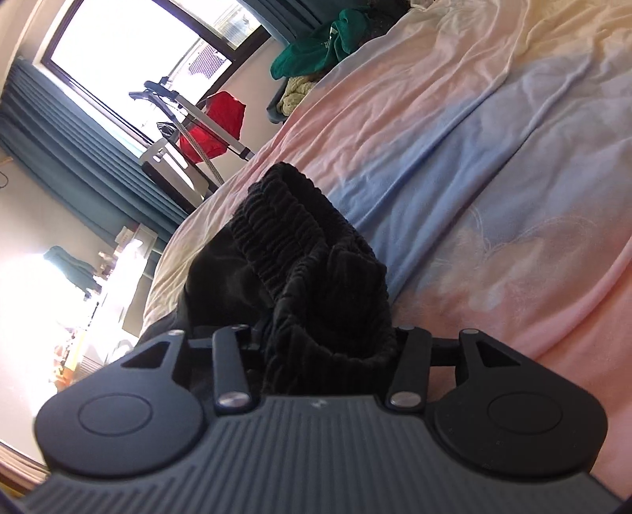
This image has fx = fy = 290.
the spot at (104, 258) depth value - 162.4 centimeters
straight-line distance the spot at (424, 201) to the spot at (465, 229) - 5.5 centimeters
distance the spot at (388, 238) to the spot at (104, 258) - 207.6 centimeters
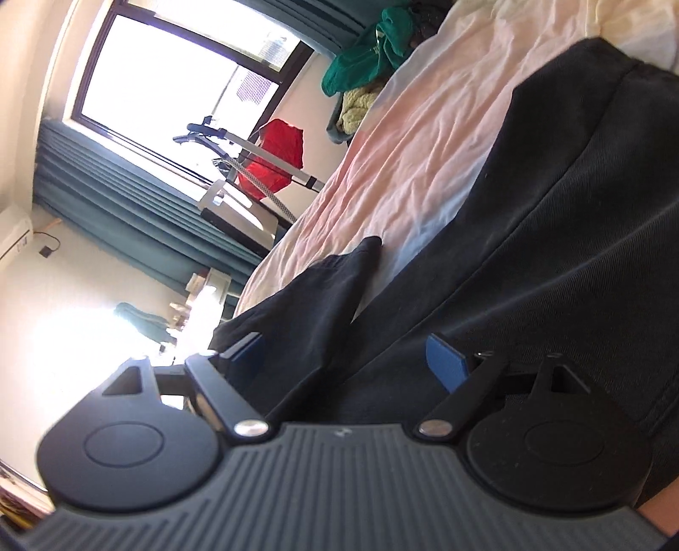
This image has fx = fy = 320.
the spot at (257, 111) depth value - 175.1 centimeters
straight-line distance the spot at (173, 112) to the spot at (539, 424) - 227.8 centimeters
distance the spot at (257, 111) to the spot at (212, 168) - 53.2 centimeters
